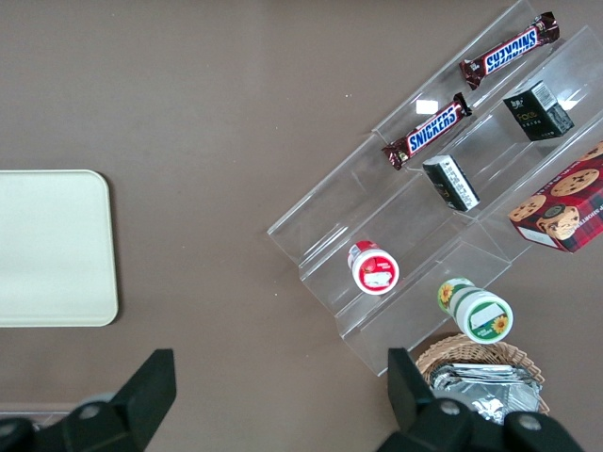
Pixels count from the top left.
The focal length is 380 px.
the point at <81, 219> depth (from camera)	59.9 centimeters
the point at <485, 348> depth (from camera)	59.1 centimeters
the point at <258, 28> depth (from camera)	55.7 centimeters
